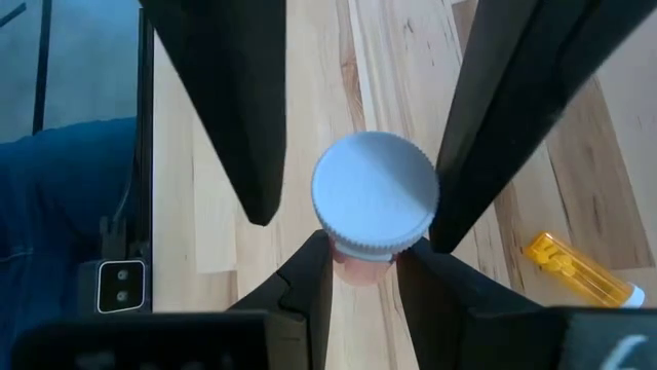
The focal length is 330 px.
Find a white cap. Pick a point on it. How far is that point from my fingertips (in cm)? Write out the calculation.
Where the fingertips would meet: at (366, 241), depth ≈ 10.9 cm
White cap: at (375, 190), depth ≈ 6.9 cm
Ahead = object depth - fingertip depth = 6.9 - 10.9 = -4.0 cm
Right of the fingertips ≈ -0.2 cm
Down from the fingertips ≈ -1.7 cm
Distance = sqrt(ahead^2 + right^2 + down^2) = sqrt((-4.0)^2 + (-0.2)^2 + (-1.7)^2) = 4.4 cm
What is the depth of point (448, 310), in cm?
6.6
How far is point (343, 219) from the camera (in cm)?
6.6
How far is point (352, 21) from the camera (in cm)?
30.8
